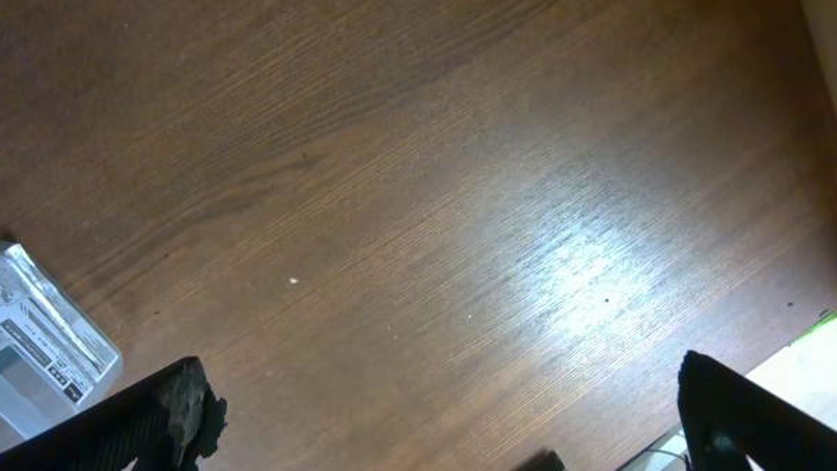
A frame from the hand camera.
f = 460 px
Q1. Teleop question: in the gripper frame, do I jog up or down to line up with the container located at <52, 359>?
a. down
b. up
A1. a.

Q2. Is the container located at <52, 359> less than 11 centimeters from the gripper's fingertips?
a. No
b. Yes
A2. a.

